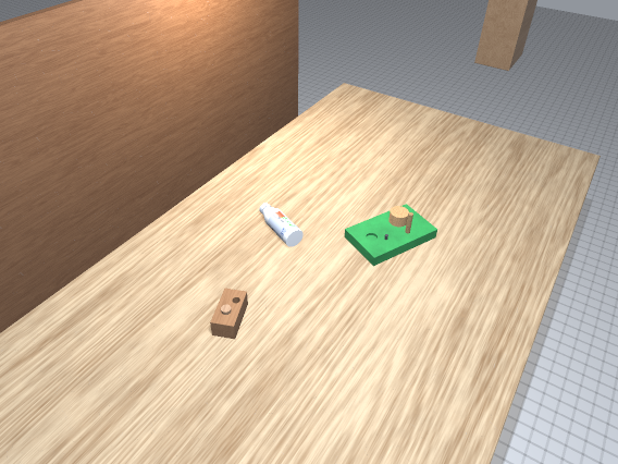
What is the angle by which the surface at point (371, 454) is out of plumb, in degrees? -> 90
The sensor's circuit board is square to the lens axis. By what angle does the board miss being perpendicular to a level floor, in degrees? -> 41
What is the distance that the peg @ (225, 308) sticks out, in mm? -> 8
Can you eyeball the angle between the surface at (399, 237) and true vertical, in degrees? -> 89
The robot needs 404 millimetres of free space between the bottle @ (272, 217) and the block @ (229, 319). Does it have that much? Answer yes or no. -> no
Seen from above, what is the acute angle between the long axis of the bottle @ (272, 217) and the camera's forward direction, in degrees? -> 36
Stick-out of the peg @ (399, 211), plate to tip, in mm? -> 30
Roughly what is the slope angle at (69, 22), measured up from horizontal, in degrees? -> 90
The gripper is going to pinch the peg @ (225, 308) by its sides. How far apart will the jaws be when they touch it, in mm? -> 21
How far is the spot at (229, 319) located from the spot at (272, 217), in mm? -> 329
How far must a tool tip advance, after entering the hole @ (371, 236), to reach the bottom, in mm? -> 7
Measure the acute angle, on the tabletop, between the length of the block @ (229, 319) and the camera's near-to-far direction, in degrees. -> 10
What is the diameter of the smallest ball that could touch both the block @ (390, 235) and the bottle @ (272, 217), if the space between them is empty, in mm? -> 106
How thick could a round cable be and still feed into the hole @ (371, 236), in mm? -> 29
